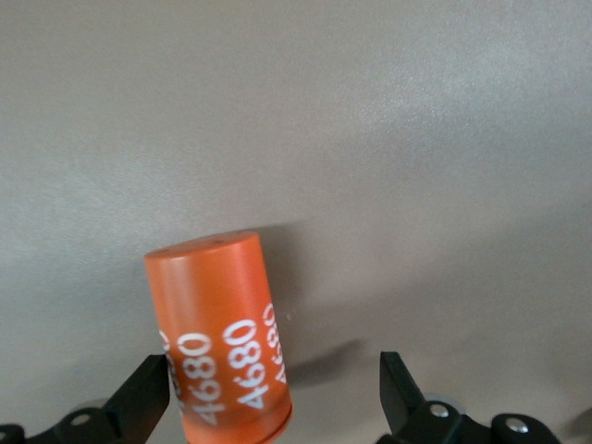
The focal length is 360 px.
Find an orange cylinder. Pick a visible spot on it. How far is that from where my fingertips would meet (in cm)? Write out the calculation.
Where the fingertips would meet: pixel (276, 361), depth ≈ 16.4 cm
Orange cylinder: pixel (208, 281), depth ≈ 12.5 cm
Ahead = object depth − fingertip depth = 12.5 − 16.4 = -3.9 cm
Right of the fingertips ≈ -2.1 cm
Down from the fingertips ≈ -4.3 cm
Distance = √(ahead² + right² + down²) = √((-3.9)² + (-2.1)² + (-4.3)²) = 6.2 cm
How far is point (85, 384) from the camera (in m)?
0.174
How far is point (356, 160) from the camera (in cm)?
16.0
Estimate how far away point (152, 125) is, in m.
0.160
